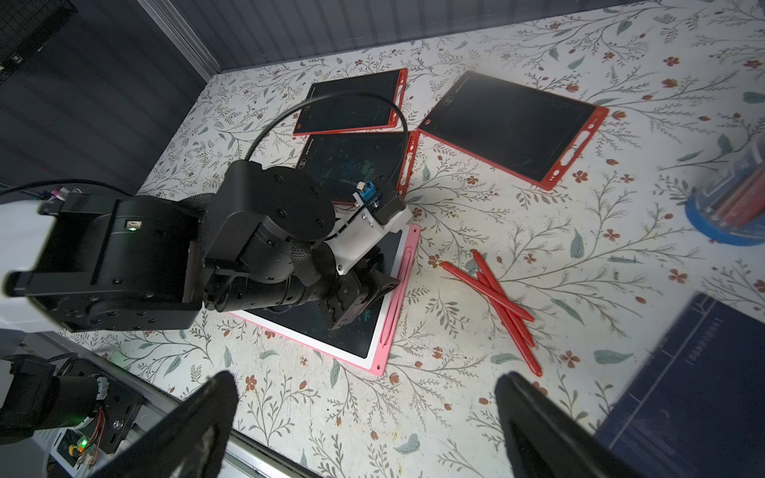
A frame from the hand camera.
Up/down (gripper camera) from the tool axis to the tablet at (527, 130):
up
distance, fingertips to the dark blue book (centimeters):
29.5
tool tip to the tablet at (527, 130) along axis (centimeters):
34.7
